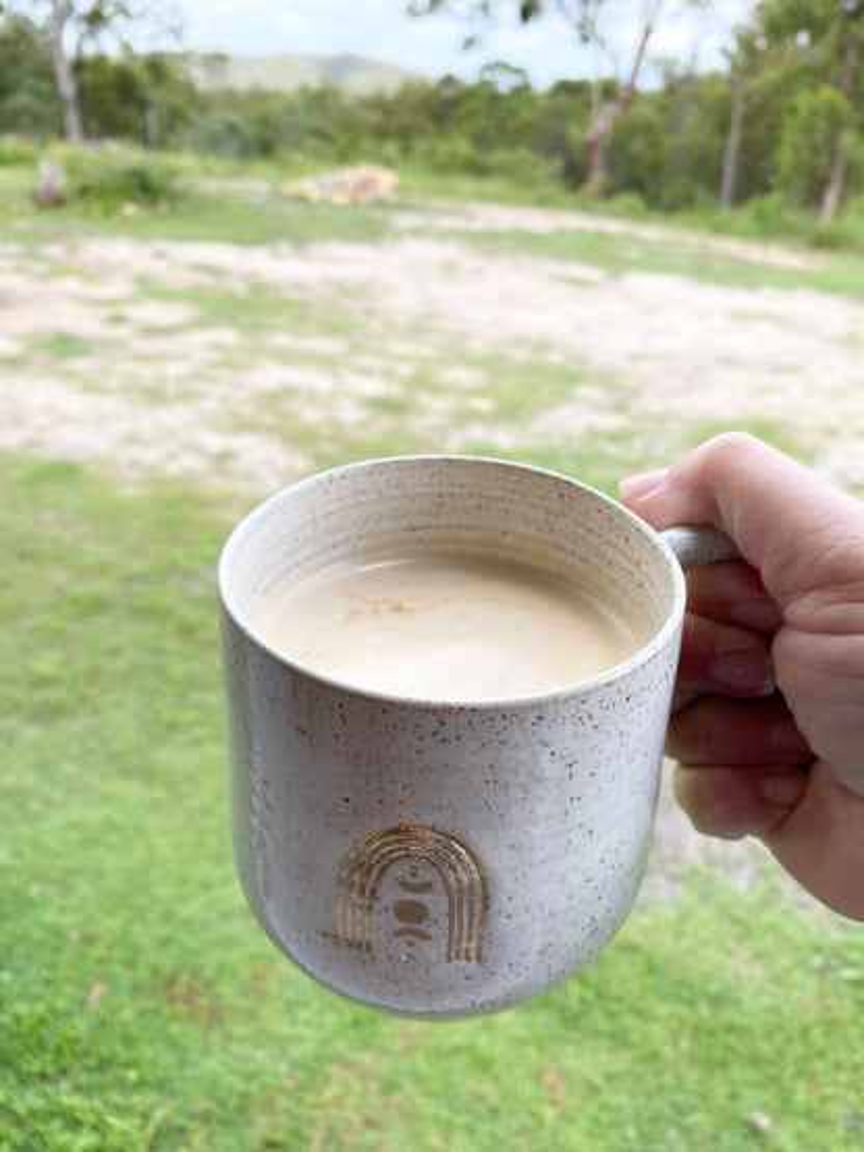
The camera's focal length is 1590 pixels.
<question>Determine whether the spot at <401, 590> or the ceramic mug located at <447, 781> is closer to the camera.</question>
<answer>ceramic mug located at <447, 781></answer>
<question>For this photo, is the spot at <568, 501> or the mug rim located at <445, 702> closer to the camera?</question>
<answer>mug rim located at <445, 702></answer>
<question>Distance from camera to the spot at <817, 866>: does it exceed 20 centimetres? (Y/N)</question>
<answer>Y</answer>
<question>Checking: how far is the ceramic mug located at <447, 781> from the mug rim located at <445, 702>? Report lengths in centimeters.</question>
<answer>1.6</answer>
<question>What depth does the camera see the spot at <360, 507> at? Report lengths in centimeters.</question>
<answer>36.2</answer>
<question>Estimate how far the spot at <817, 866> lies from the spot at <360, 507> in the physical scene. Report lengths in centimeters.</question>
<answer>16.4</answer>
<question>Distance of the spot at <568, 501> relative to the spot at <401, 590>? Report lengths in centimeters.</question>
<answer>4.4</answer>
